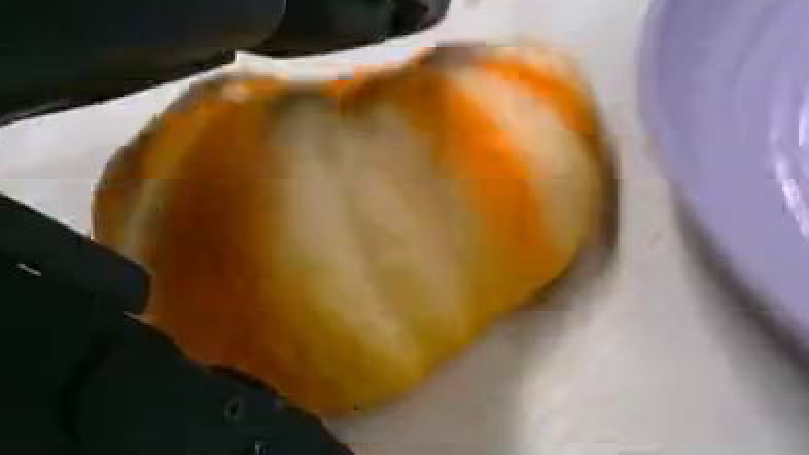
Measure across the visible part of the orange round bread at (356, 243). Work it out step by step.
Physical size: about 6.2 cm
Edge pixels: (335, 81), (378, 401)
Apparent size = sqrt((378 - 335)^2 + (401 - 81)^2) = 323 px
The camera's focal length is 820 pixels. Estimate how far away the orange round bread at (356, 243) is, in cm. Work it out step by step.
Distance = focal length * physical size / apparent size = 820 * 6.2 / 323 = 15.7 cm
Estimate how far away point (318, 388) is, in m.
0.150
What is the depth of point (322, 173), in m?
0.146
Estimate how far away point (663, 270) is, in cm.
16.1
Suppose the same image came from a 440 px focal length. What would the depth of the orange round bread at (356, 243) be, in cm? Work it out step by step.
Distance = focal length * physical size / apparent size = 440 * 6.2 / 323 = 8.4 cm
